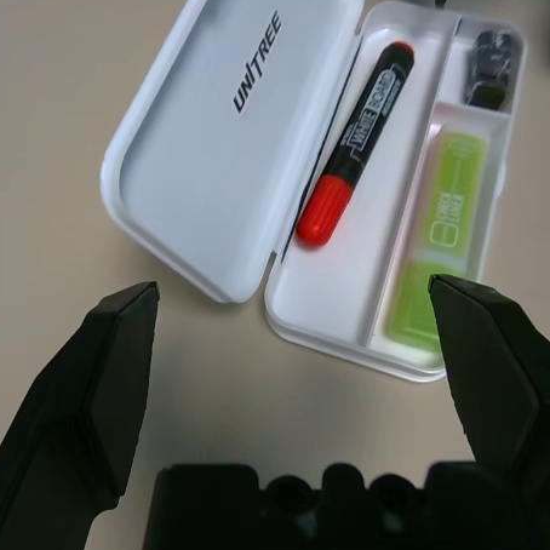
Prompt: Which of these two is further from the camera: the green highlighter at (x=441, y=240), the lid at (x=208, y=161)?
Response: The green highlighter.

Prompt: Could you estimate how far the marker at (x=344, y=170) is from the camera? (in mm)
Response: Roughly 223 mm.

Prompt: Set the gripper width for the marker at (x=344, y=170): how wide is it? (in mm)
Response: Roughly 16 mm.

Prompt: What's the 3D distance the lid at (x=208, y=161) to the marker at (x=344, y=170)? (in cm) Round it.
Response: Roughly 7 cm.

